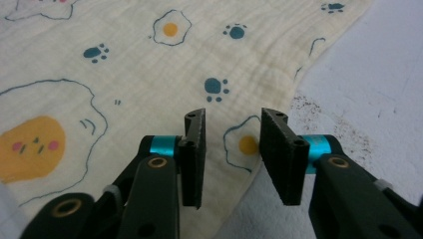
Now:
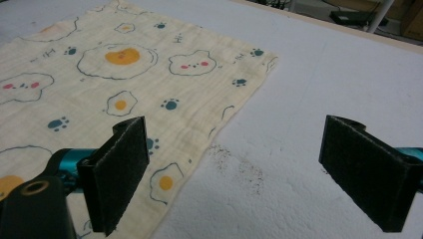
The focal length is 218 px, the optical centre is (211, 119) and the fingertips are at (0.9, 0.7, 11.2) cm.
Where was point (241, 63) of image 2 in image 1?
out of view
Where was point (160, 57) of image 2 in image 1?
out of view
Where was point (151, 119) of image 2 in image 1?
[212, 50]
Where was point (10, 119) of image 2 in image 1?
[37, 41]
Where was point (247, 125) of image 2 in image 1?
[345, 70]
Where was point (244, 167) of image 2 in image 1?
[342, 131]
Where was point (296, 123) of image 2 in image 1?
[418, 75]
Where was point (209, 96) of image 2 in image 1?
[288, 23]
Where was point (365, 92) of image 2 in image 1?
out of view
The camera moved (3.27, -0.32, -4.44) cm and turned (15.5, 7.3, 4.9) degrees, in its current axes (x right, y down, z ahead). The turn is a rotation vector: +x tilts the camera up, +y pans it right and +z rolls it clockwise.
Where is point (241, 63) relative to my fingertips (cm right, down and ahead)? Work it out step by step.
Match in image 1: out of view, so can't triangulate
Depth by eye ≈ 25.6 cm
Right of the camera = (x - centre x) × depth / focal length = (241 - 211) × 25.6 / 218 = 3.5 cm
Down from the camera = (y - centre y) × depth / focal length = (63 - 119) × 25.6 / 218 = -6.6 cm
Offset = (right, down, depth) - fingertips = (3.5, -6.6, 25.6) - (0.9, 0.7, 11.2) = (2.6, -7.3, 14.4) cm
Would the fingertips close on that exact spot? no
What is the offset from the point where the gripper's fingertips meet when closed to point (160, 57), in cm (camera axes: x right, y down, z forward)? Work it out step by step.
Match in image 1: out of view, so can't triangulate
Depth by eye ≈ 25.8 cm
Right of the camera = (x - centre x) × depth / focal length = (160 - 211) × 25.8 / 218 = -6.0 cm
Down from the camera = (y - centre y) × depth / focal length = (57 - 119) × 25.8 / 218 = -7.3 cm
Offset = (right, down, depth) - fingertips = (-6.0, -7.3, 25.8) - (0.9, 0.7, 11.2) = (-6.9, -8.0, 14.6) cm
Would the fingertips close on that exact spot? no
